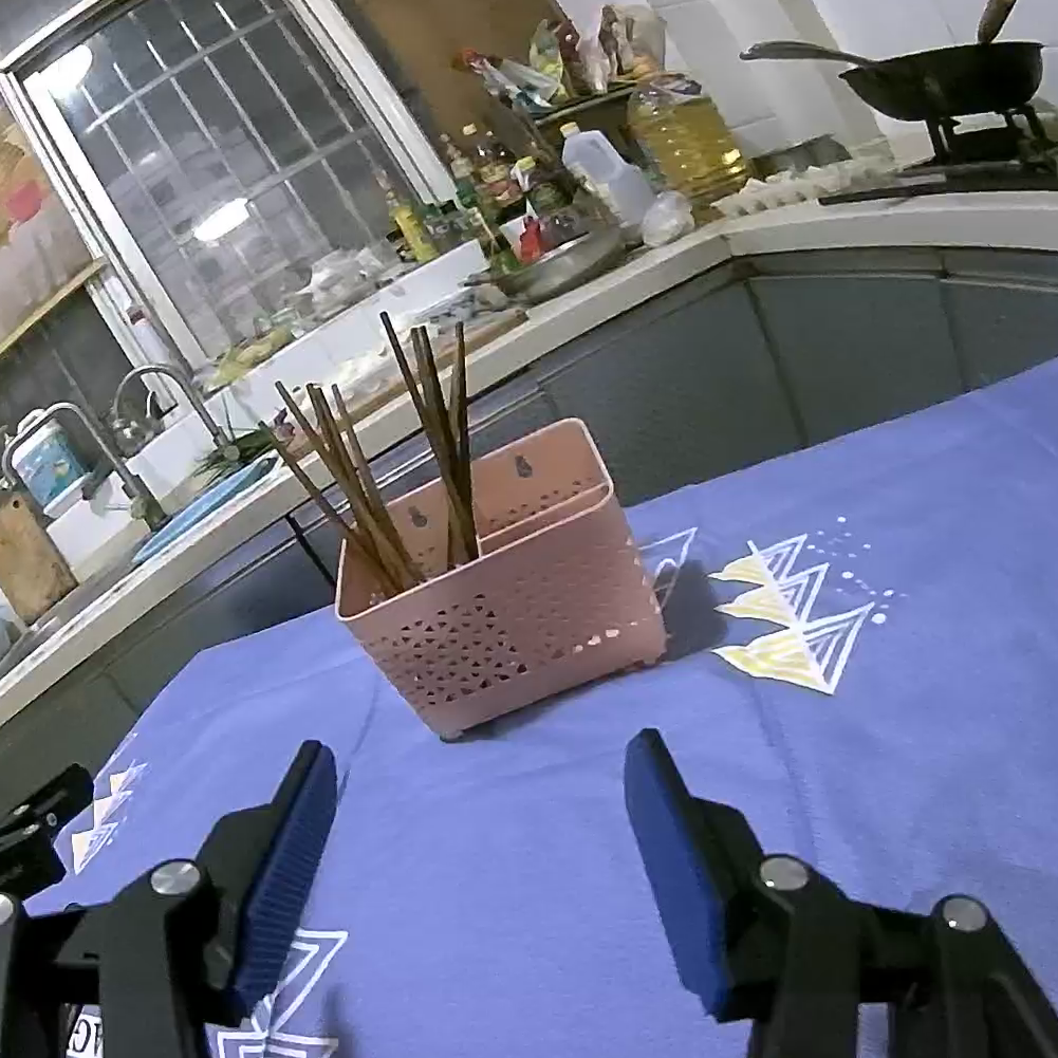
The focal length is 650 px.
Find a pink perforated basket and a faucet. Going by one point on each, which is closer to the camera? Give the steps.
Pink perforated basket: pixel (553, 606), depth ≈ 34.0 cm
Faucet: pixel (142, 496), depth ≈ 112.3 cm
Comparison: 34.0 < 112.3
Closer to the camera: pink perforated basket
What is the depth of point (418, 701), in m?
0.375
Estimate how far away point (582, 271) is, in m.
0.942
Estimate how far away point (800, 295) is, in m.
0.746
